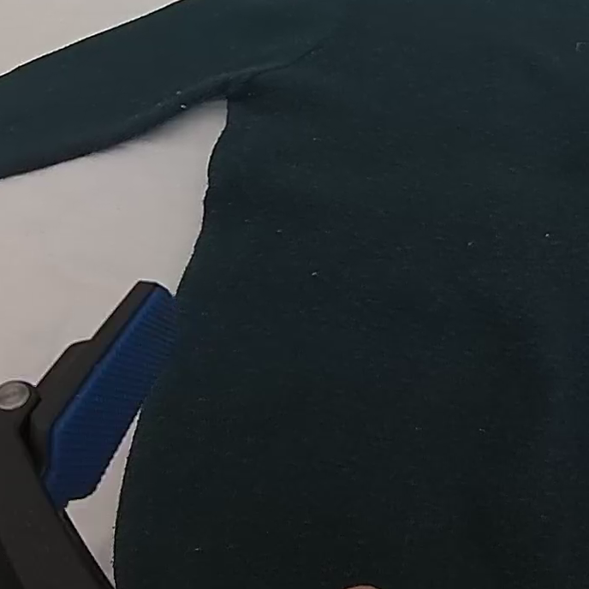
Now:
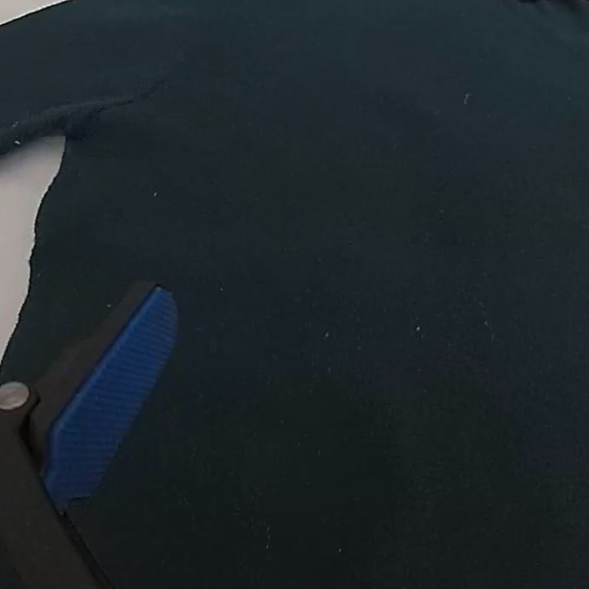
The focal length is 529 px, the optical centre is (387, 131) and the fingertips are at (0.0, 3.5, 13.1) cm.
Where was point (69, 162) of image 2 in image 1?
[236, 118]
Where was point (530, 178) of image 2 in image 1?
out of view
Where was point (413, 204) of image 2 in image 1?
[543, 135]
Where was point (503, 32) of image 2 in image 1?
out of view
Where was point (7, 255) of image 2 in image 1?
[184, 199]
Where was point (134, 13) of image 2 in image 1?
out of view
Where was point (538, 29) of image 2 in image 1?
out of view
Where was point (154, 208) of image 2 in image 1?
[319, 149]
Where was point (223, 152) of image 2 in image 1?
[376, 101]
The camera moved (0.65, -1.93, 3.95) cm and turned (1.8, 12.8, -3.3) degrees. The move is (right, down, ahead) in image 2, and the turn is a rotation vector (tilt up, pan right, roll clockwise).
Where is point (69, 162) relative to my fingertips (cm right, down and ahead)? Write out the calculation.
Same point in image 1: (236, 118)
Lens distortion: too large to triangulate
Depth by eye ≈ 21.7 cm
Right of the camera ≈ -15.0 cm
Down from the camera ≈ 1.4 cm
Offset = (right, down, depth) - fingertips = (-15.0, 1.4, 21.7) - (0.0, 3.5, 13.1) = (-15.0, -2.1, 8.6) cm
Between the fingers? no
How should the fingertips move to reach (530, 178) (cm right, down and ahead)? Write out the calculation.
Same point in image 1: out of view, so can't triangulate
Depth by eye ≈ 25.3 cm
Right of the camera ≈ 7.0 cm
Down from the camera ≈ 2.3 cm
Offset = (right, down, depth) - fingertips = (7.0, 2.3, 25.3) - (0.0, 3.5, 13.1) = (7.0, -1.2, 12.2) cm
Between the fingers? no
